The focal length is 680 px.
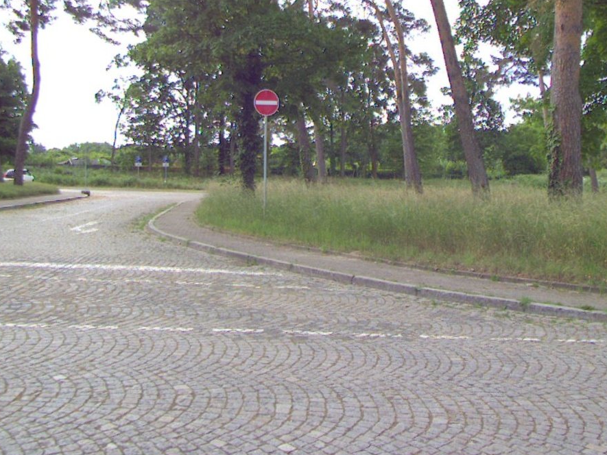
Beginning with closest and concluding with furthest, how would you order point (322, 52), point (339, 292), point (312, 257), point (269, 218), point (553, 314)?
1. point (553, 314)
2. point (339, 292)
3. point (312, 257)
4. point (269, 218)
5. point (322, 52)

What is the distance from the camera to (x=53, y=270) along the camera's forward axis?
9.75m

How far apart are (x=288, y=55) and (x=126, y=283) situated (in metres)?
12.8

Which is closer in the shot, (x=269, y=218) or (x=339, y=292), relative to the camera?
(x=339, y=292)

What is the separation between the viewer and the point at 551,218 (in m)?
10.9

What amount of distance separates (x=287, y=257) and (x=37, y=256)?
422 centimetres

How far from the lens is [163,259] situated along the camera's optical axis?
11548 mm

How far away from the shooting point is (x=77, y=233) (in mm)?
15318

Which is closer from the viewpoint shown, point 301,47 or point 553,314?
point 553,314

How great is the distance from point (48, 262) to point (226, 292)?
11.7 feet

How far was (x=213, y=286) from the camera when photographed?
916cm

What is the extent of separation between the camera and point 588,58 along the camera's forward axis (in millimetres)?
20518

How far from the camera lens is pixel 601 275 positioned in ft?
32.0

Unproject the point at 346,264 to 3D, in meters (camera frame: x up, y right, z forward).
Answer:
(-0.57, 0.69, 11.22)

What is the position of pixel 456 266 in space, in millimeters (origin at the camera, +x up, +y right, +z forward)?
(-572, 2394, 10831)

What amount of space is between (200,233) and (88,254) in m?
4.00

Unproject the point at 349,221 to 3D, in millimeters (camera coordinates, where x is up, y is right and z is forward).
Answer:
(122, 894, 13357)

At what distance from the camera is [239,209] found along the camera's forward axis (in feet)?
55.0

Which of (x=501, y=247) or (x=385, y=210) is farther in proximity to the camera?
(x=385, y=210)

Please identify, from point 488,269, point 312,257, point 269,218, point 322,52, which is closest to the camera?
point 488,269

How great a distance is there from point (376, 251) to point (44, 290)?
5784 millimetres

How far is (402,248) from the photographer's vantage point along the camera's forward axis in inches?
462

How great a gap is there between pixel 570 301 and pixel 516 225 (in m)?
2.86
